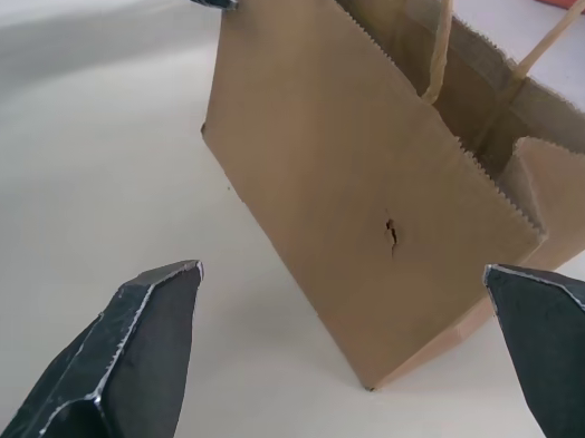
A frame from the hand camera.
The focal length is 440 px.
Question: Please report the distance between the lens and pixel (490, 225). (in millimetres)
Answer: Depth: 138 millimetres.

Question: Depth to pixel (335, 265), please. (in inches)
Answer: Its depth is about 8.8 inches.

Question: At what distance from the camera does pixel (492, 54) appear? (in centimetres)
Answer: About 18.3 centimetres.

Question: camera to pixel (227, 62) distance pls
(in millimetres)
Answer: I'd say 260 millimetres.

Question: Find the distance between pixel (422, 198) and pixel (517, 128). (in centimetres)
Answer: I'd say 6.0 centimetres.

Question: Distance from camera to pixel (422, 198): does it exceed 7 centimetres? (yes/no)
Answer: Yes.

